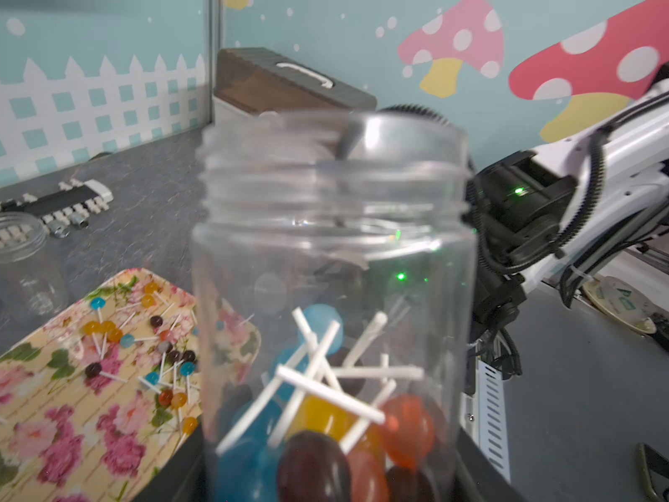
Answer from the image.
### right of the claw: the flowered tray at (85, 440)? (yes/no)
no

### In camera terms, does the TCP go up or down to point at the flowered tray at (85, 440)?
down

### Would moving the gripper 2 inches in its pointing direction leave it still before the flowered tray at (85, 440)? (yes/no)
yes

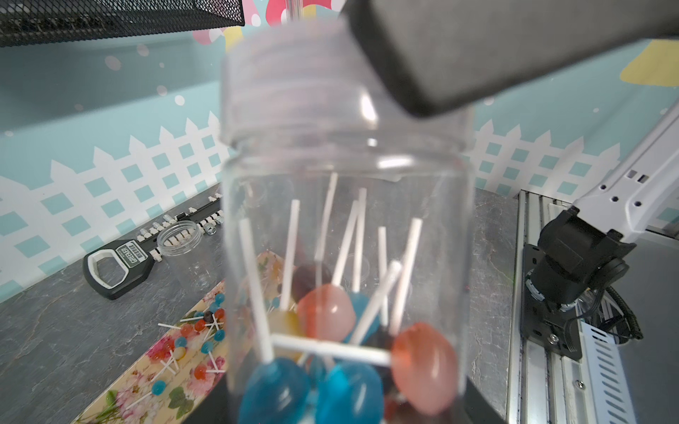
### right of the claw: the flowered tray at (166, 408)? (yes/no)
no

### In camera terms, does the TCP go up or down to point at the jar at (347, 184)?
up

### Would moving the gripper 2 inches in its pointing direction leave it still before the jar at (347, 184)? (yes/no)
no

